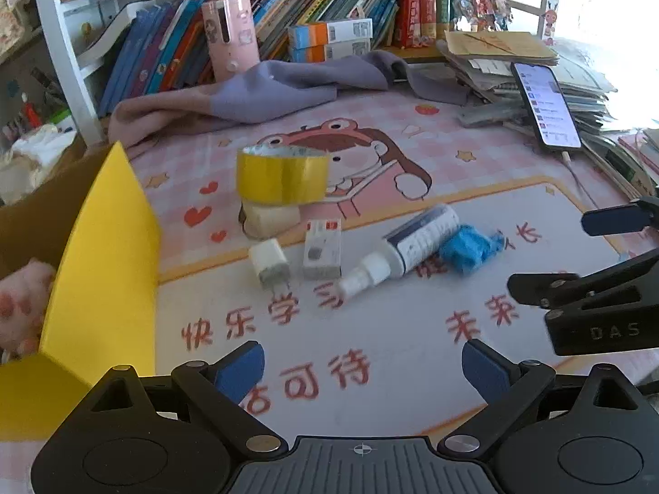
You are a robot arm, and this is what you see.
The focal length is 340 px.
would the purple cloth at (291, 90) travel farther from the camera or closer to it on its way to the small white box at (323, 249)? Closer
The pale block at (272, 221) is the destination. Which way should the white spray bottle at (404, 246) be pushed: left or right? Left
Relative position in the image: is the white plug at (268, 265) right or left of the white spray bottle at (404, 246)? Left
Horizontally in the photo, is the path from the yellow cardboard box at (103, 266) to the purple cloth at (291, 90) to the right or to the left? Right
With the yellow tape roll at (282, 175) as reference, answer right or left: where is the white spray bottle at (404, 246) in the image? Right
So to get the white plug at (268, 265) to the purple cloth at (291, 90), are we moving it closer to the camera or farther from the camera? Farther
